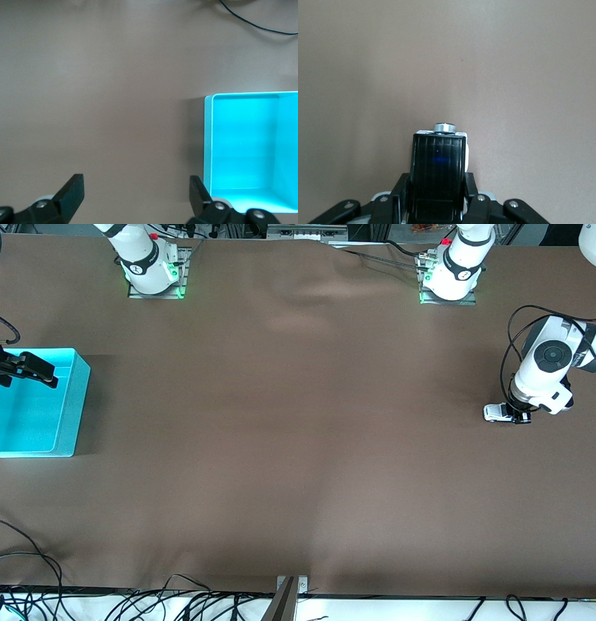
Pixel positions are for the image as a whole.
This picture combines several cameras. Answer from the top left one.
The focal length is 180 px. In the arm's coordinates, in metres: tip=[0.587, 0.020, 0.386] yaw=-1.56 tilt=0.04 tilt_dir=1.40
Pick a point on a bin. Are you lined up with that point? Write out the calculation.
Bin: pixel (208, 145)
Where the gripper would land: (150, 118)
Error right in the picture ≈ 0.160 m
Error up in the picture ≈ -0.067 m
Picture right, in the arm's axes = (cos(yaw), sin(yaw)) = (cos(-1.56), sin(-1.56)) = (0.011, -1.000)
Picture up, in the arm's axes = (-sin(yaw), cos(yaw)) = (1.000, 0.011)
Move = error right · picture right + error up · picture up = 0.160 · (0.011, -1.000) + (-0.067) · (1.000, 0.011) = (-0.065, -0.161) m
New position = tip + move = (0.587, 0.020) + (-0.065, -0.161) = (0.522, -0.141) m
Distance to move = √((-0.065)² + (-0.161)²) = 0.174 m
Lined up (within 0.02 m)? 0.174 ≥ 0.02, so no
